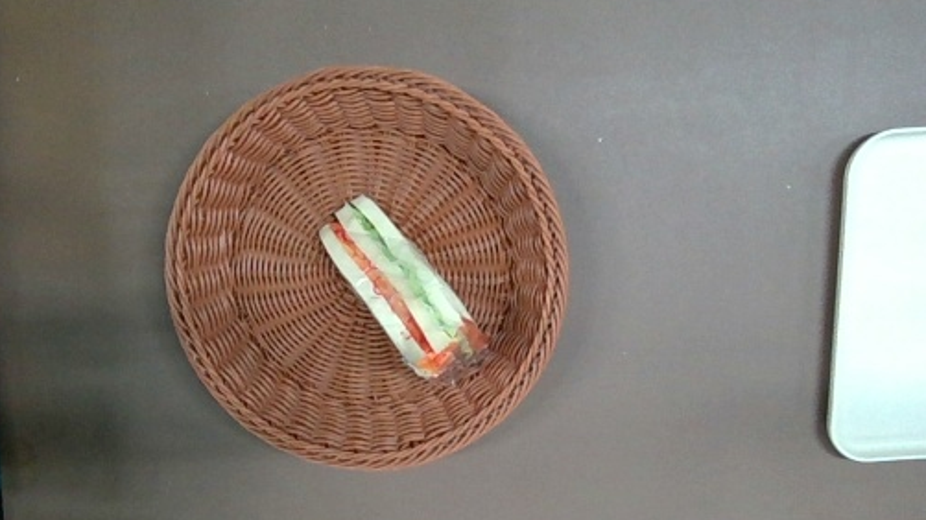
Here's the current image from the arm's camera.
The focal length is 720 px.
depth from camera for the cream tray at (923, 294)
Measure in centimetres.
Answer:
The cream tray at (923, 294) sits about 56.5cm away.
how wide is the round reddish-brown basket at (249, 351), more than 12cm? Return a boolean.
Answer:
True
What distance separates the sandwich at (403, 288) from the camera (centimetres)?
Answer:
The sandwich at (403, 288) sits about 47.8cm away.
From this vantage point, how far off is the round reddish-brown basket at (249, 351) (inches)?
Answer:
Looks like 22.5in.
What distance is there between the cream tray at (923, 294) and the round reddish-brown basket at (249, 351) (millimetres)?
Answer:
approx 538mm
